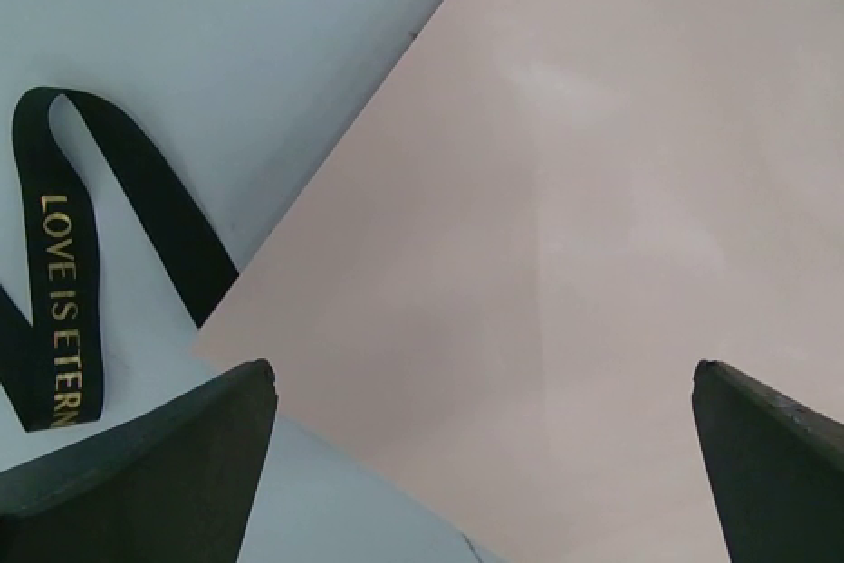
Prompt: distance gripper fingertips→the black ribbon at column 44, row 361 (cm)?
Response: Approximately 21.5 cm.

